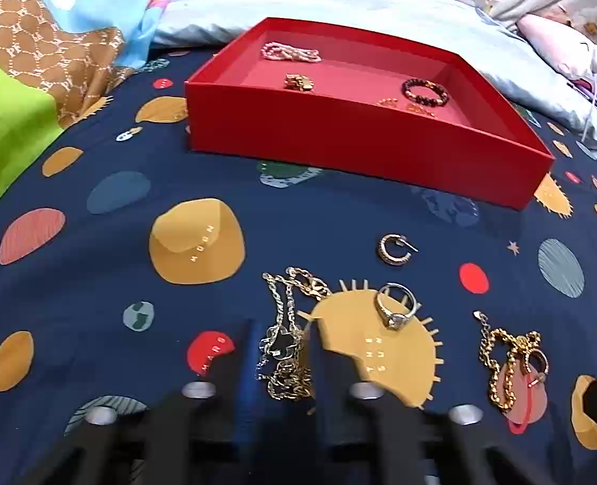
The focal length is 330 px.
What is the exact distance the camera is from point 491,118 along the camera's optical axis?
24.6 cm

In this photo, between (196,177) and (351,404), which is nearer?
(351,404)

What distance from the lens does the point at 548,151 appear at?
16.7 cm

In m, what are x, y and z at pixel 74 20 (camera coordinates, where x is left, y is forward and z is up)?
(0.266, 0.254, 0.271)

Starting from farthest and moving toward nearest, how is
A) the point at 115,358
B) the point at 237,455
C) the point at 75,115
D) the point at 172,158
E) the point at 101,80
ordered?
the point at 101,80, the point at 75,115, the point at 172,158, the point at 115,358, the point at 237,455

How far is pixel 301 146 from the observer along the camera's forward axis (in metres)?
0.19

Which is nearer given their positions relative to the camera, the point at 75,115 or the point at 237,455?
the point at 237,455

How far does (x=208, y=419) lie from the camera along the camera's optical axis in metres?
0.07

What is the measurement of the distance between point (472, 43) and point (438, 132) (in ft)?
1.80

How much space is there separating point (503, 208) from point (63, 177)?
0.31 metres

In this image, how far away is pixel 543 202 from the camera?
0.710 feet

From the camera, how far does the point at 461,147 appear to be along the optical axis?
17.1cm

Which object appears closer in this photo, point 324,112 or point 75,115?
point 324,112

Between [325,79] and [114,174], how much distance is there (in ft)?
0.74

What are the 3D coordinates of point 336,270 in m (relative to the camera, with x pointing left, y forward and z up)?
(-0.018, 0.153, -0.013)

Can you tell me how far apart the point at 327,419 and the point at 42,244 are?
0.17 m

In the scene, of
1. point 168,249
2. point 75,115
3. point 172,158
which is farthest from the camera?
point 75,115

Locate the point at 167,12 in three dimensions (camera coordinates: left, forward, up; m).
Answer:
(0.189, 0.364, 0.342)

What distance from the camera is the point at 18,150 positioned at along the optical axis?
176 millimetres

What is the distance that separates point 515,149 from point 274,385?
0.19 m

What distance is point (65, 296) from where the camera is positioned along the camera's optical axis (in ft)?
0.40

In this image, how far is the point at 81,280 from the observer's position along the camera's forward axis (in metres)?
0.13

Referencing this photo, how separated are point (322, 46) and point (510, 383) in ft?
1.24
